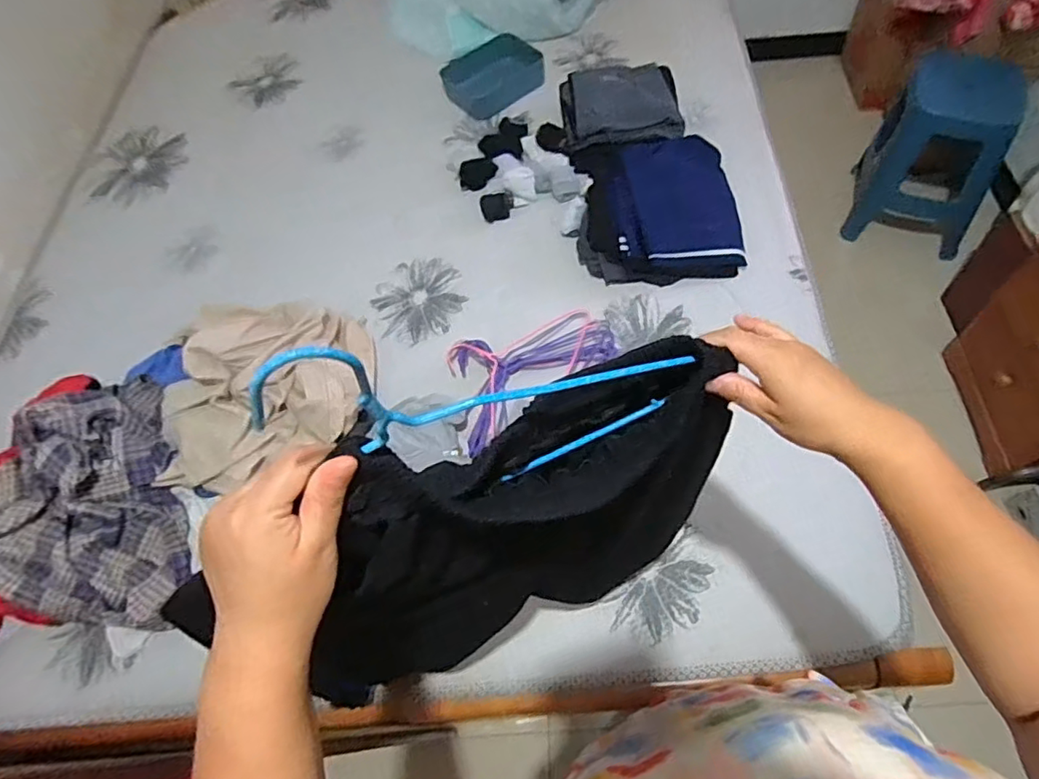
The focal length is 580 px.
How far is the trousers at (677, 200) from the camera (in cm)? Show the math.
Opposite edges: (590, 210), (738, 210)
Actual span: about 33.0 cm
Apparent span = 738 - 590 = 148 px
Distance from the camera = focal length * actual span / apparent span = 580 * 33.0 / 148 = 129.3 cm
